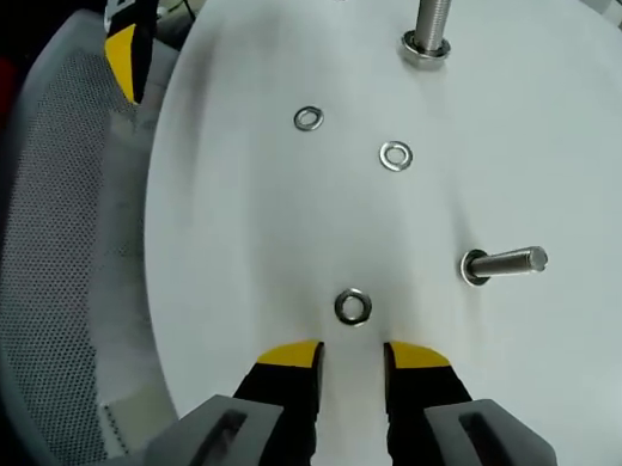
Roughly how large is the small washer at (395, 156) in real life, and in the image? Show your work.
Actual size: about 1.9 cm
Endpoints: (379, 156), (412, 156)
Apparent size = 412 - 379 = 33 px
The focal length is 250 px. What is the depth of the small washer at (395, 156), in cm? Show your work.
Distance from the camera = focal length * actual size / apparent size = 250 * 1.9 / 33 = 14.4 cm
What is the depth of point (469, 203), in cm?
13.2
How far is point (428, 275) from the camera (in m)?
0.128
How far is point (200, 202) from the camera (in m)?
0.149
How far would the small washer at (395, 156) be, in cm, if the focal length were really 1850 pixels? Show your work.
Distance from the camera = focal length * actual size / apparent size = 1850 * 1.9 / 33 = 106.5 cm
